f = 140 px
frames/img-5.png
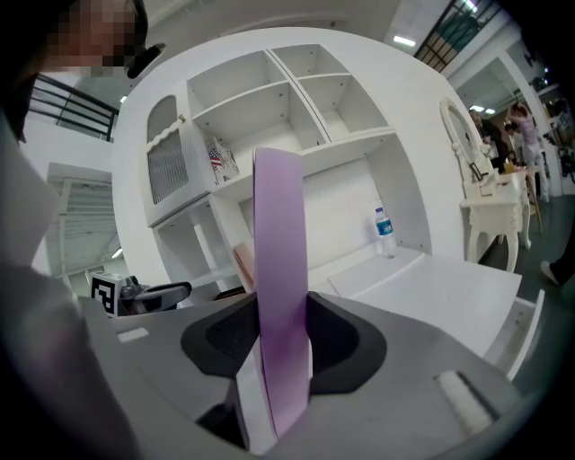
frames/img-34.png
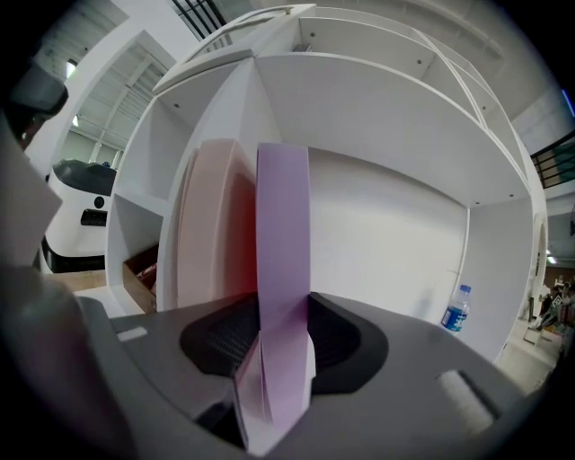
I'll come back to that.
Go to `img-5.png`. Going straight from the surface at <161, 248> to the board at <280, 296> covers 53.3 cm.
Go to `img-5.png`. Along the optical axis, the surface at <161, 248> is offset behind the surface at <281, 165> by 28.7 cm.
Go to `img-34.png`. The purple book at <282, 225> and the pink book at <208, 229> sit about 5.7 cm from each other.
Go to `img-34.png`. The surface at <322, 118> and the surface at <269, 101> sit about 11.0 cm from each other.
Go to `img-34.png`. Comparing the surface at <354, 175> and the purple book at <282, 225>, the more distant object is the surface at <354, 175>.
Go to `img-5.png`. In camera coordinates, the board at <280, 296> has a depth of 9.1 cm.
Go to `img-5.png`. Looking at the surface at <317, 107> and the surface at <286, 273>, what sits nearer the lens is the surface at <286, 273>.
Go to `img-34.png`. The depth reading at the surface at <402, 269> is 30.7 cm.
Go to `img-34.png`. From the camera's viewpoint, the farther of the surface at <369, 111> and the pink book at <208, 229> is the surface at <369, 111>.
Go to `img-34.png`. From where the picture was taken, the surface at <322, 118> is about 22.5 cm away.
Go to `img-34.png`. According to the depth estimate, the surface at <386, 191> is 32.6 cm from the camera.
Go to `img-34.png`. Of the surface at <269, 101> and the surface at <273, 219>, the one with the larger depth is the surface at <269, 101>.
